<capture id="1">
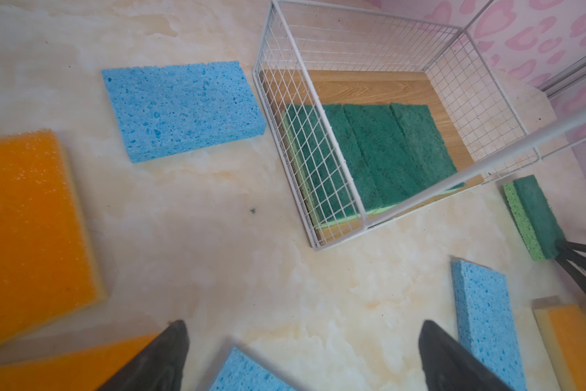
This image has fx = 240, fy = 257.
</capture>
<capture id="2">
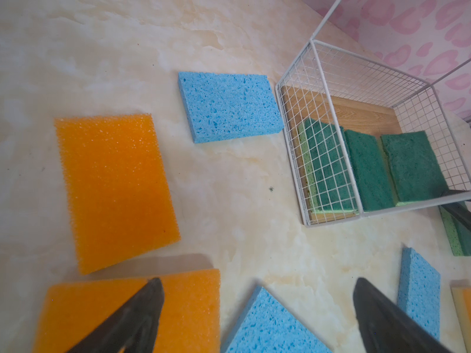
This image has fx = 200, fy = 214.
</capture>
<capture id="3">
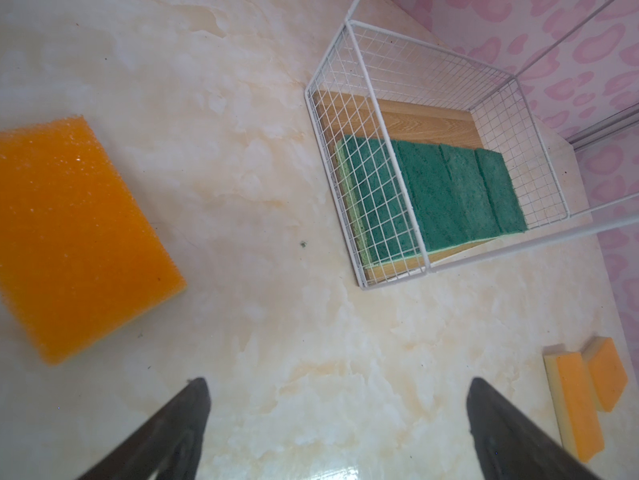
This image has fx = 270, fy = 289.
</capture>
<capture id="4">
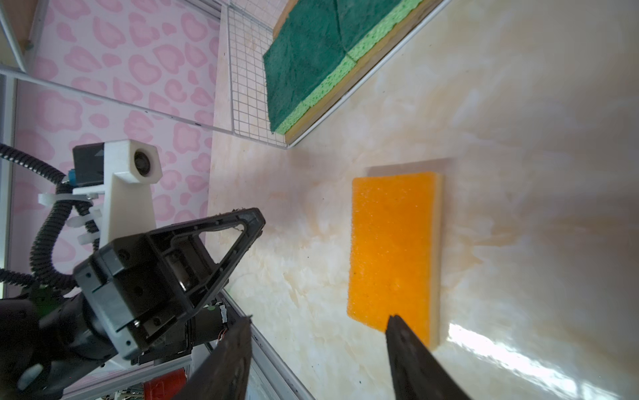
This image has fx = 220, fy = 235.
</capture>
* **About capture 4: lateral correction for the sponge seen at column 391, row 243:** Right.
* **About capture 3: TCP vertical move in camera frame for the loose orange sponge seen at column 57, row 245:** Up.
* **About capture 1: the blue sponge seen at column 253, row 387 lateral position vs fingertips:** Left: 31 millimeters.
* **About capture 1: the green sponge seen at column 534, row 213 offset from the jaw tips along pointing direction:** 245 millimeters.
